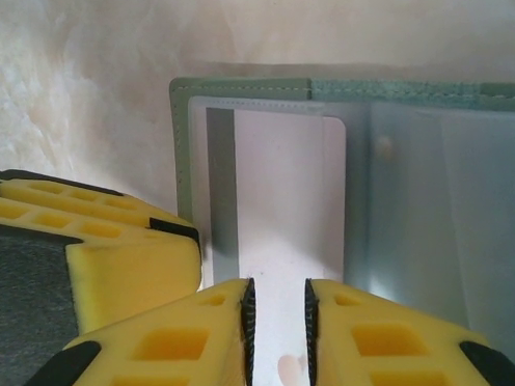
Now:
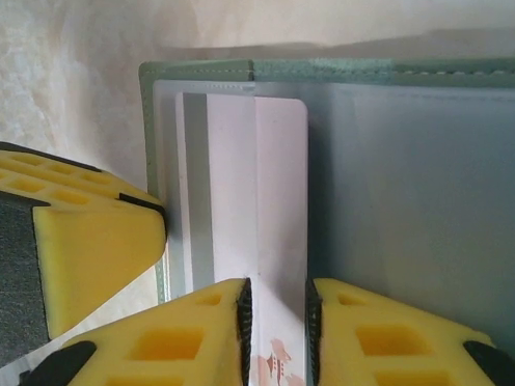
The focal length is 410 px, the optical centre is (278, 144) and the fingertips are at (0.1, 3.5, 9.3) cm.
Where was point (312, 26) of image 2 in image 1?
[372, 46]
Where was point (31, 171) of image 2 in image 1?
[53, 202]
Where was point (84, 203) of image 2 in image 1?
[116, 236]
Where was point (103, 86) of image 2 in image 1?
[117, 104]
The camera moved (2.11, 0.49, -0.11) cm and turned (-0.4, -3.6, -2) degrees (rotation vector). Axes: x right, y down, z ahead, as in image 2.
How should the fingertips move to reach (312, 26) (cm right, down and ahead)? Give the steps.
Match in image 1: (372, 46)
Lens distortion: small
Without the rotation = (372, 46) rotated by (0.4, 3.6, 2) degrees = (403, 45)
Shift in x = 403 - 312 = 91 px
Pixels from centre = 403 - 278 = 125 px
Depth = (focal length × move right - pixels from centre × move ahead) / shift = (410 × 2.11 - 125 × (-0.11)) / 91 = (865.1 - (-13.75)) / 91 = 878.85 / 91 = 9.7 cm
Right of the camera = (x - centre x) × depth / focal length = (312 - 278) × 9.7 / 410 = 0.8 cm
Down from the camera = (y - centre y) × depth / focal length = (26 - 144) × 9.7 / 410 = -2.8 cm
Offset = (right, down, depth) - fingertips = (0.8, -2.8, 9.7) - (0.1, 3.5, 9.3) = (0.7, -6.3, 0.4) cm
Between the fingers? no
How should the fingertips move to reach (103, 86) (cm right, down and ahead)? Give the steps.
Match in image 1: (117, 104)
Lens distortion: small
Without the rotation = (117, 104) rotated by (0.4, 3.6, 2) degrees = (147, 97)
Shift in x = 147 - 103 = 44 px
Pixels from centre = 147 - 278 = -131 px
Depth = (focal length × move right - pixels from centre × move ahead) / shift = (410 × 2.11 - (-131) × (-0.11)) / 44 = (865.1 - 14.41) / 44 = 850.69 / 44 = 19.3 cm
Right of the camera = (x - centre x) × depth / focal length = (103 - 278) × 19.3 / 410 = -8.2 cm
Down from the camera = (y - centre y) × depth / focal length = (86 - 144) × 19.3 / 410 = -2.7 cm
Offset = (right, down, depth) - fingertips = (-8.2, -2.7, 19.3) - (0.1, 3.5, 9.3) = (-8.3, -6.2, 10.0) cm
Between the fingers? no
